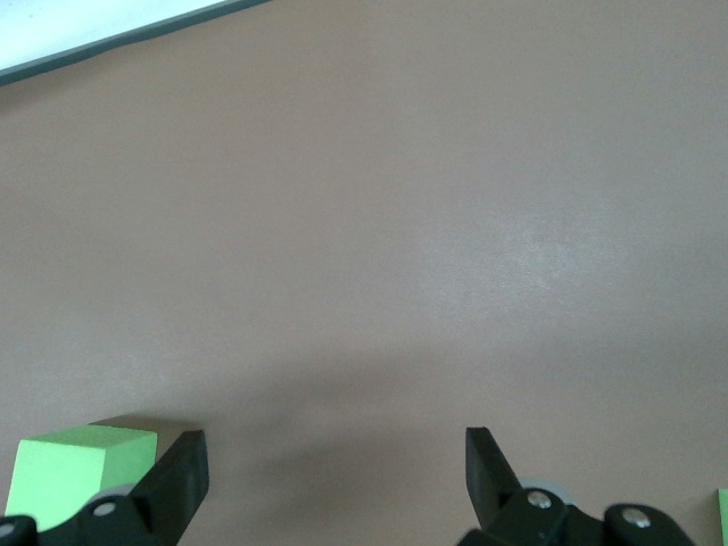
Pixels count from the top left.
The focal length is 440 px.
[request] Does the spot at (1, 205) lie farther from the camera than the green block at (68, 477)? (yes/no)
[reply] Yes.
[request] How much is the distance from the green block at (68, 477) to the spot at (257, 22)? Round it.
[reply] 36 centimetres.
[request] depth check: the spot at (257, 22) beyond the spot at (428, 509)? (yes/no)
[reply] Yes.
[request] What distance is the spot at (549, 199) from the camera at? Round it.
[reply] 32 centimetres.
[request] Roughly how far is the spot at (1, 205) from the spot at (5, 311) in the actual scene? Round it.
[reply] 9 centimetres.
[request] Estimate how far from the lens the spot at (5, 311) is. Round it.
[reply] 36 centimetres.
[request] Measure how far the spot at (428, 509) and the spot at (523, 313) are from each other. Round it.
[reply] 15 centimetres.
